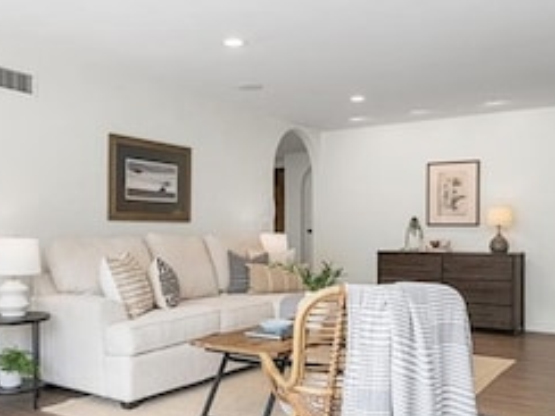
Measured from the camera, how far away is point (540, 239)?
681cm

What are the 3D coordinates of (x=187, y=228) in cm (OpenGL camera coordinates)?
(-90, -21, -598)

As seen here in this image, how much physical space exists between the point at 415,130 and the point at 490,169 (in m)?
1.03

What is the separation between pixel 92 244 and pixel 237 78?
6.34 ft

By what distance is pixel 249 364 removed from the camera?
456cm

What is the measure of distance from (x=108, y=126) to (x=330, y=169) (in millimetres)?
3792

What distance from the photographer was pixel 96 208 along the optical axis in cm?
496

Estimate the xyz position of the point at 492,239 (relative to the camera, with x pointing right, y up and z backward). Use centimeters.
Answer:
(242, -37, -701)

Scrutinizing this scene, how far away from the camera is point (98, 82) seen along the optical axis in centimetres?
500

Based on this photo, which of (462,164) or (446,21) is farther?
(462,164)

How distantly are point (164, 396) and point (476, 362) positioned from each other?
2660 mm

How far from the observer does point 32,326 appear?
4200mm

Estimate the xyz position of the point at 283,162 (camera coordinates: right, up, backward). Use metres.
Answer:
(0.06, 0.73, -10.02)

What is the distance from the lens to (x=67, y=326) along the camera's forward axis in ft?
13.4

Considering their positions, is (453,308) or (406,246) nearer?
(453,308)

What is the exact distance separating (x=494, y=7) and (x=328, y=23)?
991mm

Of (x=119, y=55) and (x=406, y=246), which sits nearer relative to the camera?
(x=119, y=55)

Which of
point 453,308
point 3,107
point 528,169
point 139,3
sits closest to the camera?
point 453,308

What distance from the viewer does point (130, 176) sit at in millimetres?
5301

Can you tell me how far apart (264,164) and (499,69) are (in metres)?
2.89

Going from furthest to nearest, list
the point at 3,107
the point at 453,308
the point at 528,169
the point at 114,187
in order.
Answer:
the point at 528,169
the point at 114,187
the point at 3,107
the point at 453,308

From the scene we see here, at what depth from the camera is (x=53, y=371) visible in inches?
164

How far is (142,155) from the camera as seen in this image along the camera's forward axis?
213 inches
